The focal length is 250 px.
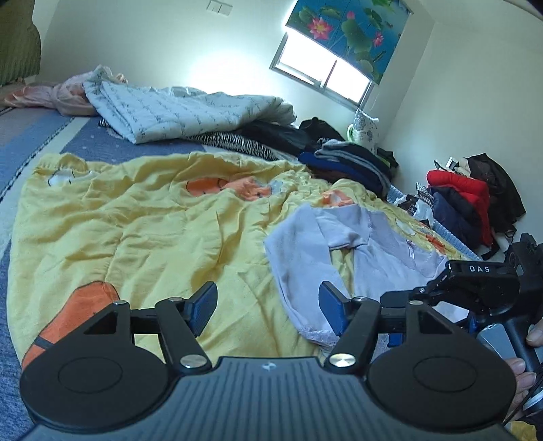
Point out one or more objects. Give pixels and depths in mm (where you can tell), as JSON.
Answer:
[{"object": "yellow quilt", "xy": [135, 217], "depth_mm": 265}, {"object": "window", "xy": [322, 73]}, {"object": "white quilted blanket", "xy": [183, 112], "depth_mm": 662}, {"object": "lotus-print blind", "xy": [349, 32], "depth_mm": 1717}]

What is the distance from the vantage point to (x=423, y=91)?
2.20 m

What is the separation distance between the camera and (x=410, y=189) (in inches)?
93.54

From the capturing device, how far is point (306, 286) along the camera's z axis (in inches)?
10.37

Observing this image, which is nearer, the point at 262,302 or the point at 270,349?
the point at 270,349

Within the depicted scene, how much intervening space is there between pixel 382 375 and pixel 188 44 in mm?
1933

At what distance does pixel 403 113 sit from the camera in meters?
2.45

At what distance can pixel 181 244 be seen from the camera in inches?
10.13

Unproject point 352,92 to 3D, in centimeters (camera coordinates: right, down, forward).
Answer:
(82.4, -131.9, 217.3)

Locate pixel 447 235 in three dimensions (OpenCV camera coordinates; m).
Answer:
(0.721, 0.041, 0.847)

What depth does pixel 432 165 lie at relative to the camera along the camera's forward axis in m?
2.15

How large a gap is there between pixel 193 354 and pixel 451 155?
2720 mm

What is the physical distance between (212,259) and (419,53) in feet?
10.86

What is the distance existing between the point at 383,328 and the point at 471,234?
1.79 m

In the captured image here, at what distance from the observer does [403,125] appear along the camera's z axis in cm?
246.2

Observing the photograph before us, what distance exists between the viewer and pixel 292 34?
1.61 metres

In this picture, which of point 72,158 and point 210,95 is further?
point 210,95

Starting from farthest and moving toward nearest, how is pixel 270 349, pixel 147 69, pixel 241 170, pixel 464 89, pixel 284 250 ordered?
1. pixel 464 89
2. pixel 147 69
3. pixel 241 170
4. pixel 284 250
5. pixel 270 349
